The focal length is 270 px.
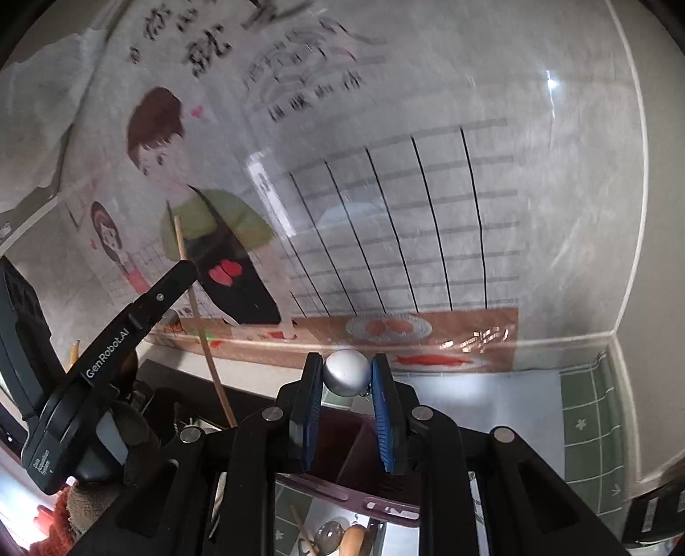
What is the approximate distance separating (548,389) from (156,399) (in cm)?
82.0

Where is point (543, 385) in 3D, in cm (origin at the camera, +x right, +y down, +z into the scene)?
(25.8, 13.5, 26.2)

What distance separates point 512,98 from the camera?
0.475 ft

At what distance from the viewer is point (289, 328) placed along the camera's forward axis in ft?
1.40

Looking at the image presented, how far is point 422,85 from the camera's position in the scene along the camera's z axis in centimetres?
16.6

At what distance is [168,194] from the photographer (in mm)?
331

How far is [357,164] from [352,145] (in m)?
0.02

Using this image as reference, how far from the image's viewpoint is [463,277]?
0.857ft

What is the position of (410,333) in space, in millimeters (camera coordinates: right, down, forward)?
(86, 70, 337)

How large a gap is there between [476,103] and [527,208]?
0.325 ft

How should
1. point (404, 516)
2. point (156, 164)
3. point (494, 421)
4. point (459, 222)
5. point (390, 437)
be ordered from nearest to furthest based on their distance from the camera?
point (390, 437) → point (404, 516) → point (459, 222) → point (494, 421) → point (156, 164)

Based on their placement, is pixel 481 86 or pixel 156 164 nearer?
pixel 481 86

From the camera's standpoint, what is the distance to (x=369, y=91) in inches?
7.22

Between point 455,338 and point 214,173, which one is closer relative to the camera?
point 214,173

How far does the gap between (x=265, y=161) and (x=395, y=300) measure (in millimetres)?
209

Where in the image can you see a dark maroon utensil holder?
(348, 451)

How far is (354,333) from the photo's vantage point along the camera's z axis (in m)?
0.38

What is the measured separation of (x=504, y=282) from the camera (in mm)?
245
